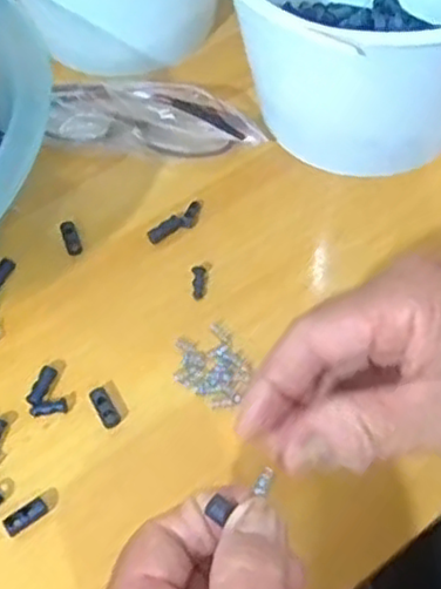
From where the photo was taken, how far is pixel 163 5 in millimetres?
422

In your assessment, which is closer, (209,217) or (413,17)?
(209,217)

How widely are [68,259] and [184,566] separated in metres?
0.19

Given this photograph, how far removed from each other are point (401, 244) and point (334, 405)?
16.9 cm

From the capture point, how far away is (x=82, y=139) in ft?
1.42

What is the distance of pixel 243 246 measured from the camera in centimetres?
40.3

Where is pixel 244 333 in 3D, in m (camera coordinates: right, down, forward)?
(0.011, 0.018, 0.377)

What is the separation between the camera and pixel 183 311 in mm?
384

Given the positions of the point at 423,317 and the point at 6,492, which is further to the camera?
the point at 6,492

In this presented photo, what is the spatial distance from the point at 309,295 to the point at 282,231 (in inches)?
1.61

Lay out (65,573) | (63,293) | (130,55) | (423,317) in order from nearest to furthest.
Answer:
1. (423,317)
2. (65,573)
3. (63,293)
4. (130,55)

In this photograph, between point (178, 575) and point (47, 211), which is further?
point (47, 211)

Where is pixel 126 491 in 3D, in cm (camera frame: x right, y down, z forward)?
(-4.0, 8.4, 34.3)

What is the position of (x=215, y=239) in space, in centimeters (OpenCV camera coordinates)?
(-0.3, -2.8, 40.4)

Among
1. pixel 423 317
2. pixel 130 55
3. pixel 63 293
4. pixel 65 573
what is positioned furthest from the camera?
pixel 130 55

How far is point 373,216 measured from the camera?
40.8cm

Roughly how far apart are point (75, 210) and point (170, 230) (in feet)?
0.18

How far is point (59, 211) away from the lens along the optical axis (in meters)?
0.42

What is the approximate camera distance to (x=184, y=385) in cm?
36.3

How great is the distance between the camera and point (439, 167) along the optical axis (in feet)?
1.39

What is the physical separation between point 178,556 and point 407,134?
23.8 centimetres

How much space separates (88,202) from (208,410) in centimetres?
13.6

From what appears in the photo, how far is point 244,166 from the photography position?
426 millimetres
